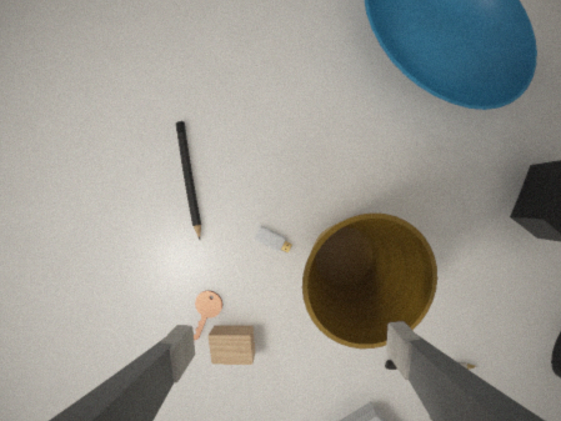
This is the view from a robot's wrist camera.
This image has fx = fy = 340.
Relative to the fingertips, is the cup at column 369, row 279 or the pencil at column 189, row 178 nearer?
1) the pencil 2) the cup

2) the cup

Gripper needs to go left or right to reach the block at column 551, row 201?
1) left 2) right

2) right

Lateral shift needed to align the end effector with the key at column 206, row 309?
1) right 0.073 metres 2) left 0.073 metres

2) left 0.073 metres

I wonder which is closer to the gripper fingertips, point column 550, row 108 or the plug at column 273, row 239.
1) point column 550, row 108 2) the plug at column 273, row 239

2) the plug at column 273, row 239

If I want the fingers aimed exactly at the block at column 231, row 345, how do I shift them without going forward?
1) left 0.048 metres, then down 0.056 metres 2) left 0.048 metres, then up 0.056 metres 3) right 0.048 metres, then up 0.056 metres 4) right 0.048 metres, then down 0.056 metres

1) left 0.048 metres, then down 0.056 metres

